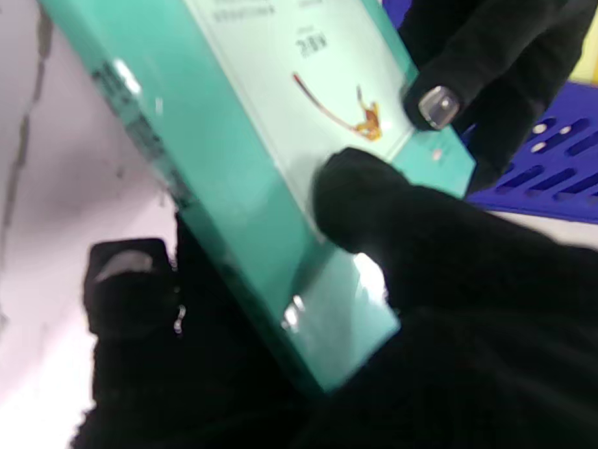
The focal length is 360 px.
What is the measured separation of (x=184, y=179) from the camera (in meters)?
0.074

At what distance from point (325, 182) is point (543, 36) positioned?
138 millimetres

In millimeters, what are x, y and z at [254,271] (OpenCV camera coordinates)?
(-11, 11, 81)

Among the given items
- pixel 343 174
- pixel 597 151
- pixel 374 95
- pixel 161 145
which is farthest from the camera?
pixel 597 151

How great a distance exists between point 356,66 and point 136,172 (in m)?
0.108

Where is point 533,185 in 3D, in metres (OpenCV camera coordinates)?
(0.176, -0.029, 0.290)

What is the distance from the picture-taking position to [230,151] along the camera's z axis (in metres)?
0.085

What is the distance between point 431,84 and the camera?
14.3 centimetres

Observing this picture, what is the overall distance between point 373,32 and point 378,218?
0.102 m

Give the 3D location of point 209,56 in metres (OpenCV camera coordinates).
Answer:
(-0.022, -0.041, 0.085)

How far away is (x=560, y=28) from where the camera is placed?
167 mm

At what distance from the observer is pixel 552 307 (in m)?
0.062

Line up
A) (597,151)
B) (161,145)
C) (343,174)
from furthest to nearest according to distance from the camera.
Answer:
(597,151) > (343,174) > (161,145)

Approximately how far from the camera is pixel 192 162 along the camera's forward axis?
7.6 cm

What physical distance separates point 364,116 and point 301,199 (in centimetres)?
4.9

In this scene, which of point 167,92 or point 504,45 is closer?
point 167,92

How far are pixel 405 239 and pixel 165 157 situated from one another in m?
0.053

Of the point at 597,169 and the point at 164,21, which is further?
the point at 597,169

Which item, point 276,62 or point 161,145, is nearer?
point 161,145

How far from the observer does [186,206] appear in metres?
0.076

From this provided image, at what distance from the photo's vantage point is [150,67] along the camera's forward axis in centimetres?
7.1

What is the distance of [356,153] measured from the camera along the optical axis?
0.352 feet

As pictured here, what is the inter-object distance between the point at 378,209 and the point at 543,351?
40 millimetres
